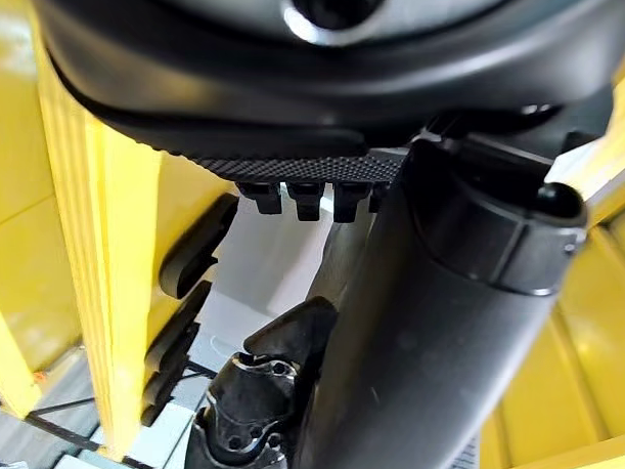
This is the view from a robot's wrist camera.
Query: Need depth of pixel x=166, y=118 from the camera. (in cm) Roughly is fine.
Result: 6 centimetres
Query: What's the camera depth reading for pixel x=405, y=143? (in cm) Roughly is fine.
Result: 7 centimetres
Query: please estimate depth for pixel x=137, y=129
(in cm) Roughly is fine.
Result: 6 centimetres
Query: how much further is pixel x=313, y=180 than pixel x=433, y=443 from the cam
(in cm) Roughly is fine.
Result: 4 centimetres
